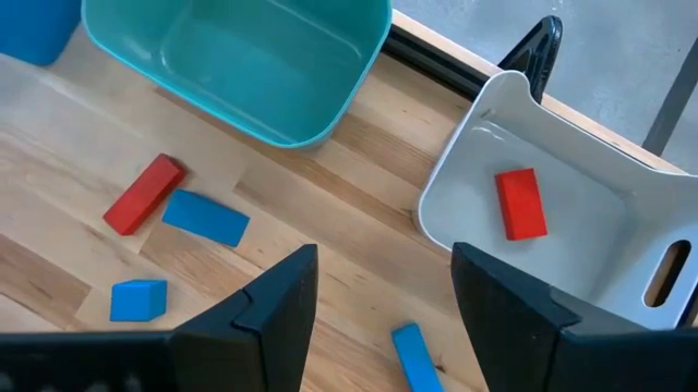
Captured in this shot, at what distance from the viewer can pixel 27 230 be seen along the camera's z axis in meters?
0.316

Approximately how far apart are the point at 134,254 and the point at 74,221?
63mm

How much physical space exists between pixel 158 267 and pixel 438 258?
25.5 cm

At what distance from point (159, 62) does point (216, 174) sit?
11.6 centimetres

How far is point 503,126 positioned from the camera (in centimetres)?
33.0

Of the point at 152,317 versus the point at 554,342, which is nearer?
the point at 554,342

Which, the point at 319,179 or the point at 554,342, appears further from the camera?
the point at 319,179

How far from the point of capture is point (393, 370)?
31.7 centimetres

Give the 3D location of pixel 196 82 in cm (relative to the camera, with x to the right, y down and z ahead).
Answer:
(-14.7, -10.9, 32.9)

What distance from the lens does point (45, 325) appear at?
1.015 feet

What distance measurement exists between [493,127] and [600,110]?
3.865ft

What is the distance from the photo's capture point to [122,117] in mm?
329

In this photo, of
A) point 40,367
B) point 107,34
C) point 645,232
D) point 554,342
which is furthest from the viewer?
point 645,232

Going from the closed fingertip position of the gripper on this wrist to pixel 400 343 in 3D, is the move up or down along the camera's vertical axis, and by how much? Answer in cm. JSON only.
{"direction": "down", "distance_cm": 10.8}

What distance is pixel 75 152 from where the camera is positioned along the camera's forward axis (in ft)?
1.063

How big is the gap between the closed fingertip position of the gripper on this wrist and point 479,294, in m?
0.031

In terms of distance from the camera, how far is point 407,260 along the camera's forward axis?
1.070ft

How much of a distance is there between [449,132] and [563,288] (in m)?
0.177

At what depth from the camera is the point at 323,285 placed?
322 millimetres

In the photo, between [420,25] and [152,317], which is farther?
[420,25]

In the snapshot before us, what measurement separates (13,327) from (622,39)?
5.607 ft

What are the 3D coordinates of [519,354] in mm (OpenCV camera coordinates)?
(33, 31, 70)

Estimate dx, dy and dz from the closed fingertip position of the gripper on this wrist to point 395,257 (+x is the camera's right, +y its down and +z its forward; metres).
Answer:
(0.027, 0.036, 0.217)

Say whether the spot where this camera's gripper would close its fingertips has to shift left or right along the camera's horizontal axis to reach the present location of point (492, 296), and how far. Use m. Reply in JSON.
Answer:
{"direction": "right", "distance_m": 0.021}

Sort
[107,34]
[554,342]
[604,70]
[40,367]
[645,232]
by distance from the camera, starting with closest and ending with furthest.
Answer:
[40,367], [554,342], [107,34], [645,232], [604,70]

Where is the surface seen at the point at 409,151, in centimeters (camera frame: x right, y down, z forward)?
(5.2, -4.4, 33.5)

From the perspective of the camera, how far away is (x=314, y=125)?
330mm
